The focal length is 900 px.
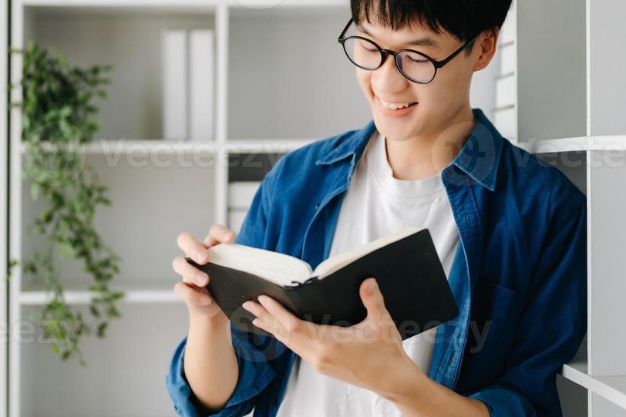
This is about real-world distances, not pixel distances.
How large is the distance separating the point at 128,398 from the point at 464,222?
57.1 inches

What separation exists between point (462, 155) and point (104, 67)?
4.39 feet

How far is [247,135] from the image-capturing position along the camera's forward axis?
2467mm

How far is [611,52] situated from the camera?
1.31 metres

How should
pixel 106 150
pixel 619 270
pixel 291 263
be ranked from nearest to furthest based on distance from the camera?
pixel 291 263 < pixel 619 270 < pixel 106 150

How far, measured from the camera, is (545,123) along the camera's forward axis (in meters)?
1.60

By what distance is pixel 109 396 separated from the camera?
2469 millimetres

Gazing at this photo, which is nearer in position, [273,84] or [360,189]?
[360,189]

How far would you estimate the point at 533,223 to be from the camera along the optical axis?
1.36 metres

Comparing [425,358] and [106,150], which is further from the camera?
[106,150]

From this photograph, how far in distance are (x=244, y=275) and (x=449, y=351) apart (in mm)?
360

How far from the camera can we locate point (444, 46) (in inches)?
49.4

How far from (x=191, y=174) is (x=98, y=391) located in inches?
25.2

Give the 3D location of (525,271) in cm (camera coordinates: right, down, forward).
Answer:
(32, 9, 135)

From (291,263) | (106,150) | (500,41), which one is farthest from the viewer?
(106,150)

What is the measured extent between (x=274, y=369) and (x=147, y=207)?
1.15m

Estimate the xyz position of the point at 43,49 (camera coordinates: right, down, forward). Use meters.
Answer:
(-0.71, -0.42, 2.38)

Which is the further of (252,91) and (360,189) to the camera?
(252,91)

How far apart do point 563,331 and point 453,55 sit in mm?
451

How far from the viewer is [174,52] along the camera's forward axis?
2.23m

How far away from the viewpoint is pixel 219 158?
7.07 ft

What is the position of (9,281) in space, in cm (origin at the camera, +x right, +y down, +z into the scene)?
(-72, 17, 215)

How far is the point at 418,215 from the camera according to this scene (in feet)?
4.43
